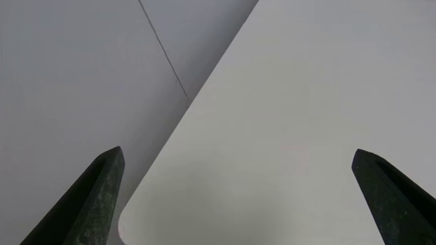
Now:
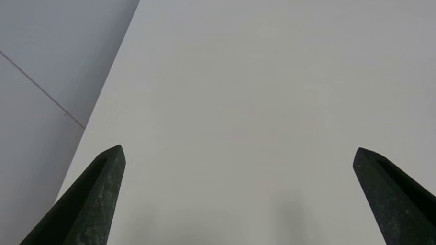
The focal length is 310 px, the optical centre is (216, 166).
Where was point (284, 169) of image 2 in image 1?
[367, 228]
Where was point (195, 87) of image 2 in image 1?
[308, 103]
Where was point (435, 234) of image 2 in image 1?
on the gripper
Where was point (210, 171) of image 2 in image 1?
[299, 198]
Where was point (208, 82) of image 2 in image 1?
[323, 103]
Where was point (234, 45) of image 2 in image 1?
[360, 73]
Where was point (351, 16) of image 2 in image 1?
out of view
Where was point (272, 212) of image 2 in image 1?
out of view
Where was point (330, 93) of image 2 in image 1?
out of view
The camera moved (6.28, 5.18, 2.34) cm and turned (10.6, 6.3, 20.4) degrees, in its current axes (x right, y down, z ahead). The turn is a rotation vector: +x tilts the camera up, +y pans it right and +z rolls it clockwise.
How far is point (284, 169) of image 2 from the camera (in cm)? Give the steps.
In image 1: (367, 228)
Lens distortion: small
Corrected for the turn = (367, 228) rotated by (-10.6, -6.3, -20.4) degrees = (354, 233)
Disparity in x = 354 - 284 = 70 px
Pixels from centre = 354 - 216 = 138 px
Depth = (focal length * move right - pixels from centre * move ahead) / disparity = (310 * 6.28 - 138 * 2.34) / 70 = (1946.8 - 322.92) / 70 = 1623.88 / 70 = 23.2 cm
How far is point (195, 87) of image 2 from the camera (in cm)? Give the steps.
In image 1: (308, 103)
Lens distortion: small
Corrected for the turn = (308, 103) rotated by (-10.6, -6.3, -20.4) degrees = (254, 140)
Disparity in x = 254 - 195 = 59 px
Pixels from centre = 254 - 216 = 38 px
Depth = (focal length * move right - pixels from centre * move ahead) / disparity = (310 * 6.28 - 38 * 2.34) / 59 = (1946.8 - 88.92) / 59 = 1857.88 / 59 = 31.5 cm
